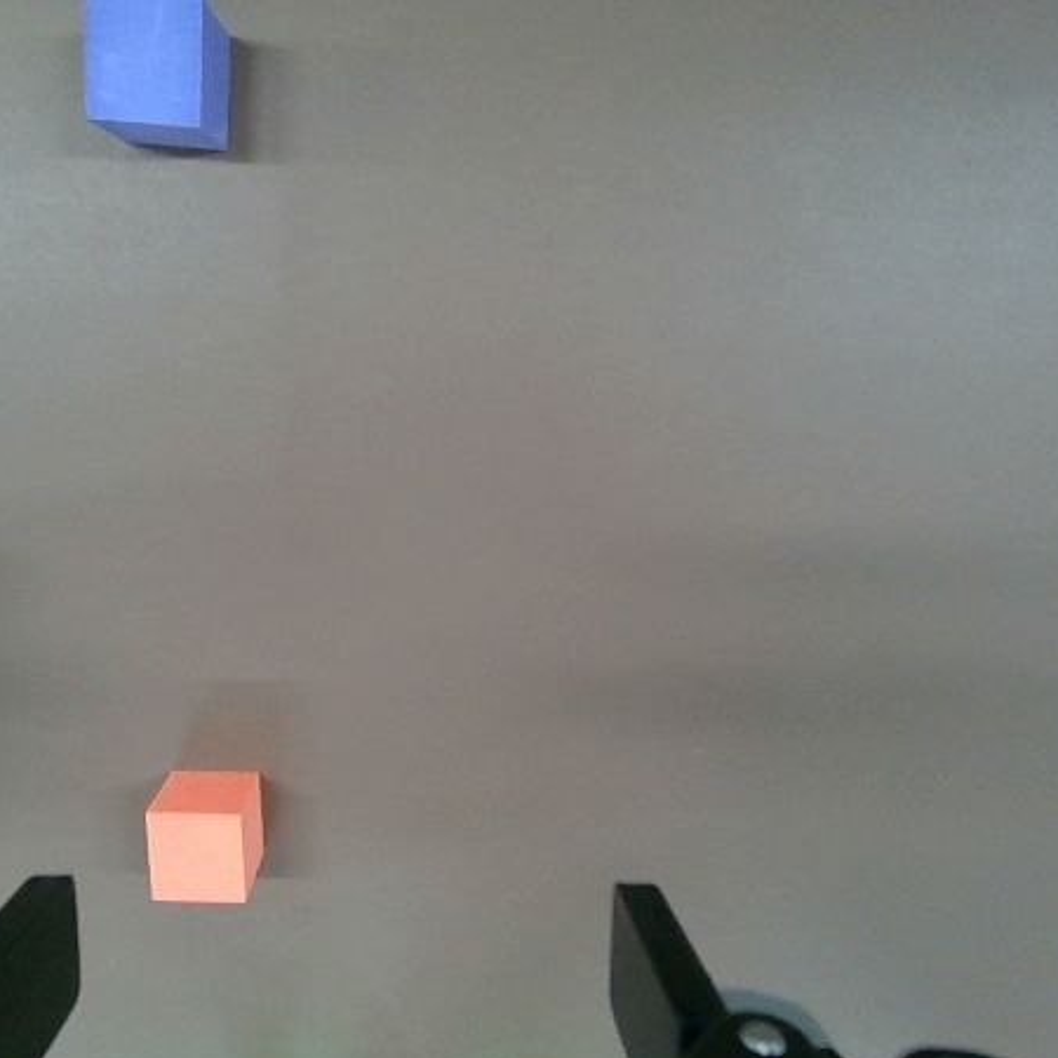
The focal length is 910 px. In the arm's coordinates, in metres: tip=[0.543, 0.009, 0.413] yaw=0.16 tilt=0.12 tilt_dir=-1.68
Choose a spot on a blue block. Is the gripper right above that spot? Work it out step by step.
Blue block: at (153, 52)
Spot straight below the gripper: (409, 510)
Gap right in the image ≈ -0.126 m
Gap up in the image ≈ 0.245 m
Image right, in the arm's axes = (cos(yaw), sin(yaw)) = (cos(0.16), sin(0.16)) = (0.987, 0.159)
Image up, in the arm's axes = (-sin(yaw), cos(yaw)) = (-0.159, 0.987)
Move = gap right * image right + gap up * image up = -0.126 * (0.987, 0.159) + 0.245 * (-0.159, 0.987) = (-0.163, 0.222) m
Goal = tip + move = (0.543, 0.009) + (-0.163, 0.222) = (0.380, 0.231) m
Distance to move = sqrt((-0.163)^2 + 0.222^2) = 0.275 m
Lined up (within 0.02 m)? 0.275 >= 0.02, so no
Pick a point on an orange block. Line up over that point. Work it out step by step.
Orange block: at (205, 845)
Spot straight below the gripper: (409, 510)
Gap right in the image ≈ -0.126 m
Gap up in the image ≈ -0.199 m
Image right, in the arm's axes = (cos(yaw), sin(yaw)) = (cos(0.16), sin(0.16)) = (0.987, 0.159)
Image up, in the arm's axes = (-sin(yaw), cos(yaw)) = (-0.159, 0.987)
Move = gap right * image right + gap up * image up = -0.126 * (0.987, 0.159) + (-0.199) * (-0.159, 0.987) = (-0.093, -0.216) m
Goal = tip + move = (0.543, 0.009) + (-0.093, -0.216) = (0.450, -0.207) m
Distance to move = sqrt((-0.093)^2 + (-0.216)^2) = 0.235 m
Lined up before the move (within 0.02 m)? 0.235 >= 0.02, so no
